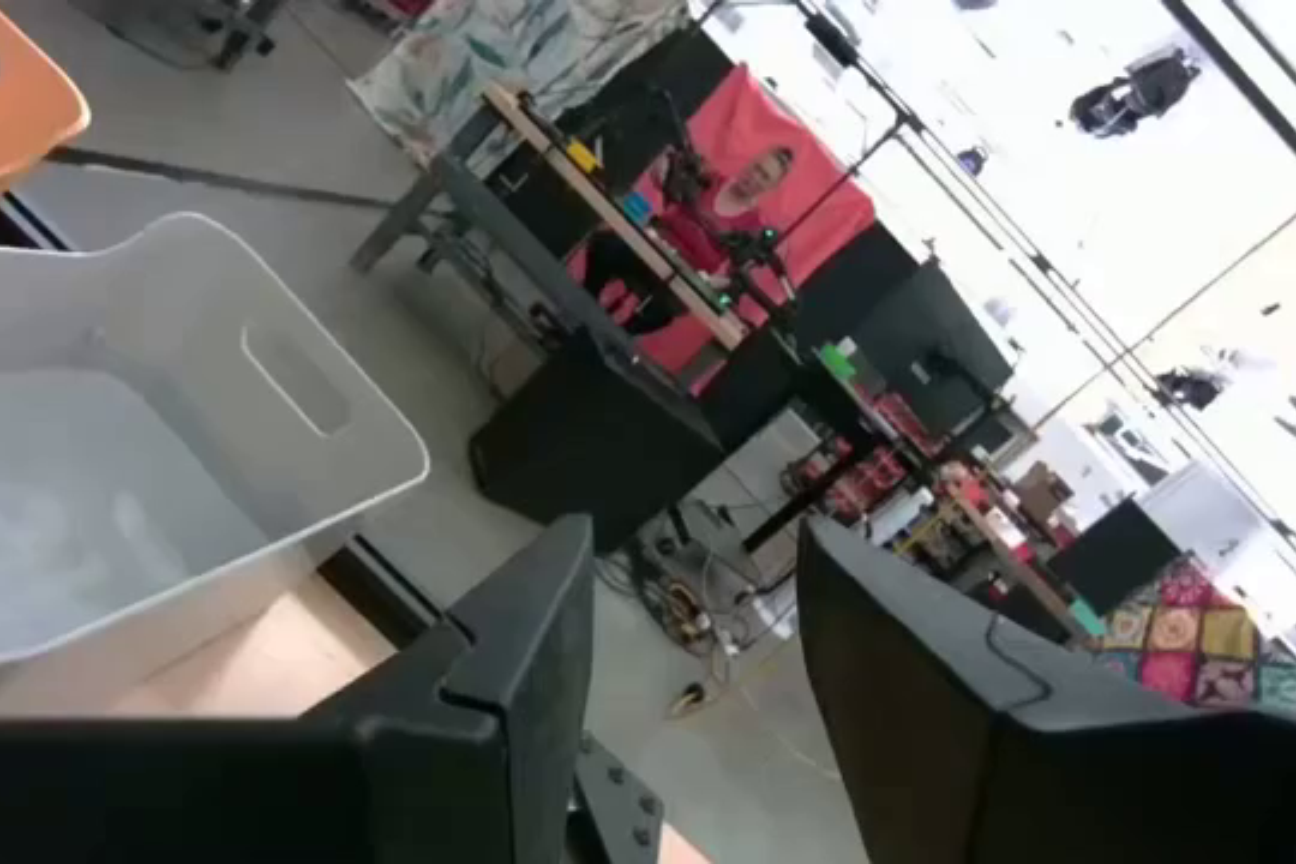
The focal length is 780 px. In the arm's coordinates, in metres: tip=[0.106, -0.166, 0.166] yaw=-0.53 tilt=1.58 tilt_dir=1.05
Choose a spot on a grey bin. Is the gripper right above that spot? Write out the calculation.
Grey bin: pixel (92, 481)
Spot straight below the gripper: below the image
Error right in the image ≈ -0.098 m
Error up in the image ≈ 0.146 m
Image right, in the arm's axes = (cos(yaw), sin(yaw)) = (cos(-0.53), sin(-0.53)) = (0.863, -0.506)
Image up, in the arm's axes = (-sin(yaw), cos(yaw)) = (0.506, 0.863)
Move = error right × image right + error up × image up = -0.098 × (0.863, -0.506) + 0.146 × (0.506, 0.863) = (-0.011, 0.176) m
Goal = tip + move = (0.106, -0.166) + (-0.011, 0.176) = (0.095, 0.010) m
Length of the move = √((-0.011)² + 0.176²) = 0.176 m
Lined up (within 0.02 m)? 0.176 ≥ 0.02, so no
